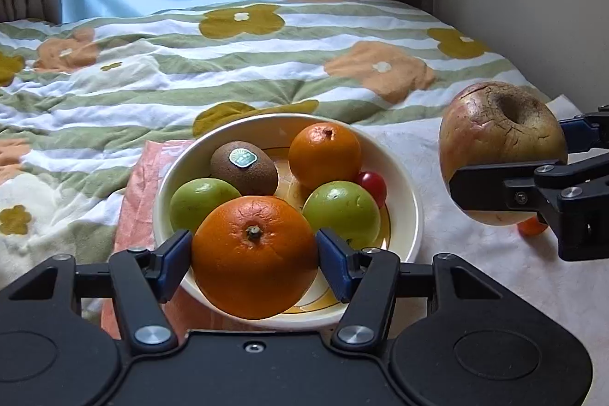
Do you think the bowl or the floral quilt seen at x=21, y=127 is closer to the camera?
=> The bowl.
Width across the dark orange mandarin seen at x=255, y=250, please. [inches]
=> 2.0 inches.
